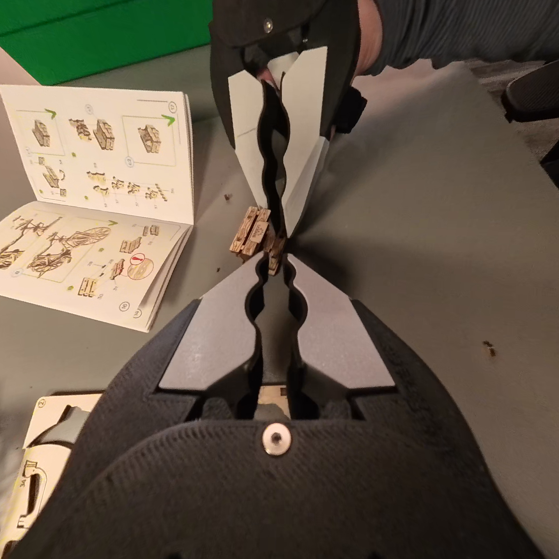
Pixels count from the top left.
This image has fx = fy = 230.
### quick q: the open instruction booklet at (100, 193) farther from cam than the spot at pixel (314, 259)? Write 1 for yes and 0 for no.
1

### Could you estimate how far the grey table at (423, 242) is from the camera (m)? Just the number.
0.164

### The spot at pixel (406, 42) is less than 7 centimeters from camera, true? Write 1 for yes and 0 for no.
0

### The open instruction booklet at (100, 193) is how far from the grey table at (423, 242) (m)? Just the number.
0.261

